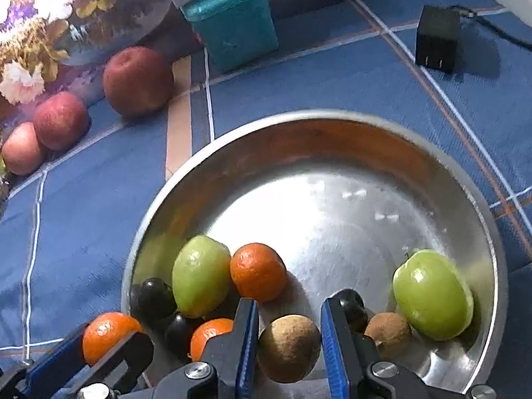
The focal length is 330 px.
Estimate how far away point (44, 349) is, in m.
0.232
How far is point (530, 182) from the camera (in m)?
0.194
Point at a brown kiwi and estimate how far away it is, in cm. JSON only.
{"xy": [290, 347], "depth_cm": 10.9}
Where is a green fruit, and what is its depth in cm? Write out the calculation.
Location: (201, 275)
Edges: (171, 281), (230, 271)
Size in the image = sqrt((230 - 171)**2 + (281 - 271)**2) = 60 px
Physical size ~ 3.7 cm
Distance from the camera = focal length * physical size / size in the image = 330 * 3.7 / 60 = 20.4 cm
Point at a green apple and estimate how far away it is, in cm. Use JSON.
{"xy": [431, 293], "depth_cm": 15.1}
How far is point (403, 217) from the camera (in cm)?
20.8
